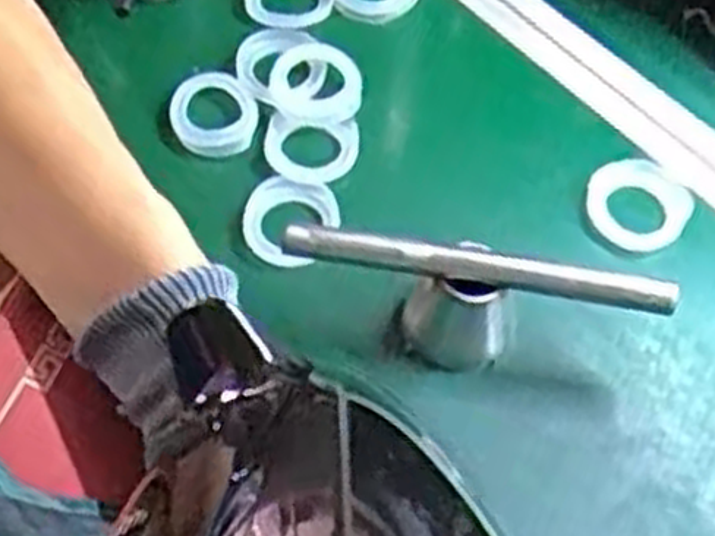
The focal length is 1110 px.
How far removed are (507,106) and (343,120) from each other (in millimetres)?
110

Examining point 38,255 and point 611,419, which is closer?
point 38,255

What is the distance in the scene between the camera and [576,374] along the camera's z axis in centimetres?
61.6

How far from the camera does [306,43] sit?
733 millimetres

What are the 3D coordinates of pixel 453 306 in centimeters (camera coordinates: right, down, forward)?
(5.0, 2.1, 59.2)

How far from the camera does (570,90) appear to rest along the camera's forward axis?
73.6 cm

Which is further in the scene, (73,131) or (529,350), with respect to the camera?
(529,350)

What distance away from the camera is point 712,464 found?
1.937ft

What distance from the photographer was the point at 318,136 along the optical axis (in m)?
0.695

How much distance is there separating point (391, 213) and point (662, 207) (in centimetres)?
16.4

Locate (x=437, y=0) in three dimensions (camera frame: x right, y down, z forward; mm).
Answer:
(54, -184, 781)

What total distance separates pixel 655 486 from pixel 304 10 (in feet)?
1.299

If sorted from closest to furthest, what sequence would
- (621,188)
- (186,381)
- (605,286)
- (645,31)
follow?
(186,381) → (605,286) → (621,188) → (645,31)

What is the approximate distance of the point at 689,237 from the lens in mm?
668

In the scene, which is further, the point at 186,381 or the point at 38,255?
the point at 38,255

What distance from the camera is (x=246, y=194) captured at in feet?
2.192

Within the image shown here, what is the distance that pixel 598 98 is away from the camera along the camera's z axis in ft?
2.400

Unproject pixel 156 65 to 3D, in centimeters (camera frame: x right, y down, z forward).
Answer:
(-13.0, -13.1, 71.6)

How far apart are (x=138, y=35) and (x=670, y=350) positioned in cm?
38.6

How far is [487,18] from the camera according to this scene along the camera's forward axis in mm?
769

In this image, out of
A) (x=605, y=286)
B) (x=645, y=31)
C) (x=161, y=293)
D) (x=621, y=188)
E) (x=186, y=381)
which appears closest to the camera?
(x=186, y=381)

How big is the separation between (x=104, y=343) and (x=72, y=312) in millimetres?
19

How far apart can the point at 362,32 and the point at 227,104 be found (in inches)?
4.71
